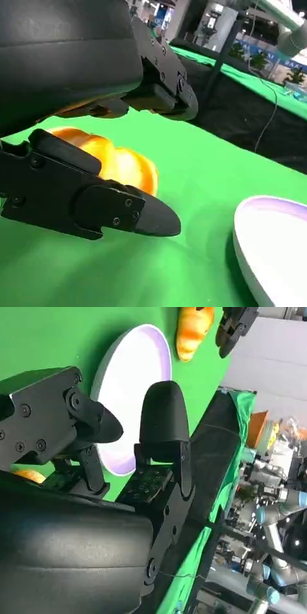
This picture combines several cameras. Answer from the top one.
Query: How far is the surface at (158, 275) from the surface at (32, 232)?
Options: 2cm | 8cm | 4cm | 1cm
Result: 8cm
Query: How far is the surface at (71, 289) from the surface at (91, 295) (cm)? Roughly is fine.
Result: 1cm
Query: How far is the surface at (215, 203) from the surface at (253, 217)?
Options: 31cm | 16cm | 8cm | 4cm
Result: 4cm
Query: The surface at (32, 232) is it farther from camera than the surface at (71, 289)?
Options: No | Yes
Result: Yes
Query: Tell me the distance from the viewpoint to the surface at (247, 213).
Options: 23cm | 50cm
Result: 23cm
